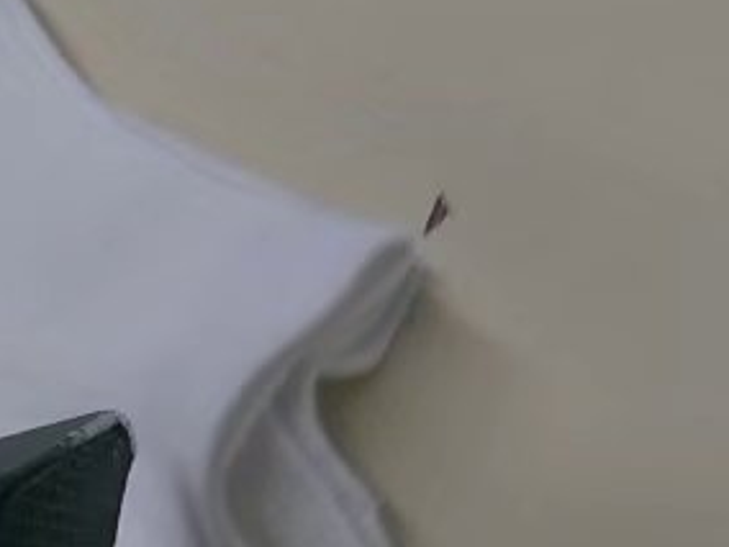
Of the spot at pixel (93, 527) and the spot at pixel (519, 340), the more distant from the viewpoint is the spot at pixel (519, 340).
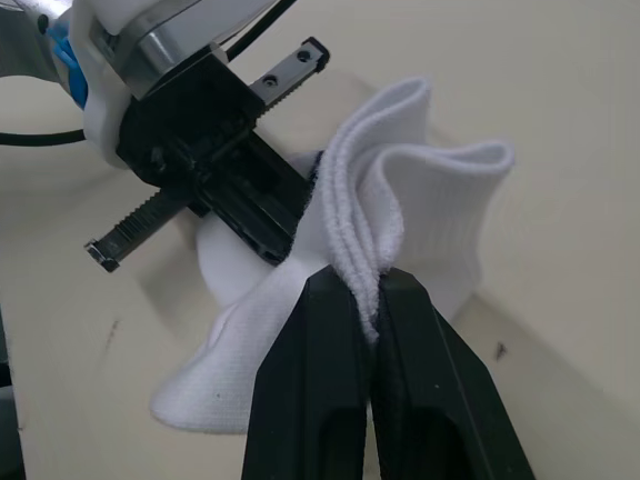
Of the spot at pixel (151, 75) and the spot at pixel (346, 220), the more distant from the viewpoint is the spot at pixel (151, 75).
